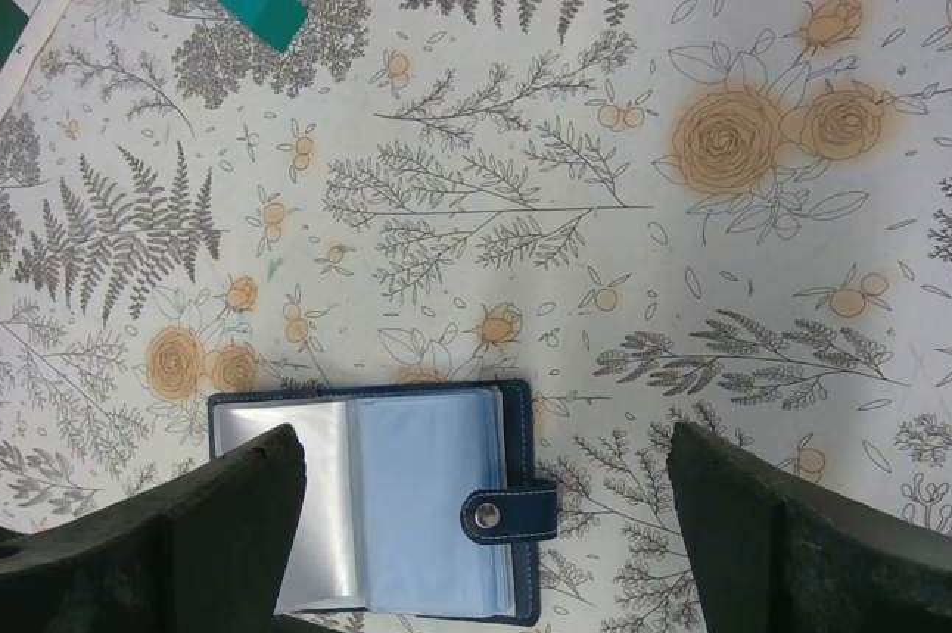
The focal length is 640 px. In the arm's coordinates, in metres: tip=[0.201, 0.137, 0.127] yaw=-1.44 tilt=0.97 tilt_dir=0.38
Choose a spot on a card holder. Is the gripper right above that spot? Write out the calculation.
Card holder: at (445, 558)
Going straight down, the gripper lands at: (591, 417)
Gap right in the image ≈ -0.060 m
Gap up in the image ≈ -0.060 m
Image right, in the arm's axes = (cos(yaw), sin(yaw)) = (cos(-1.44), sin(-1.44)) = (0.130, -0.991)
Image up, in the arm's axes = (-sin(yaw), cos(yaw)) = (0.991, 0.130)
Move = gap right * image right + gap up * image up = -0.060 * (0.130, -0.991) + (-0.060) * (0.991, 0.130) = (-0.067, 0.052) m
Target = tip + move = (0.201, 0.137) + (-0.067, 0.052) = (0.134, 0.189) m
Distance to move = sqrt((-0.067)^2 + 0.052^2) = 0.085 m
Lined up (within 0.02 m)? 0.085 >= 0.02, so no
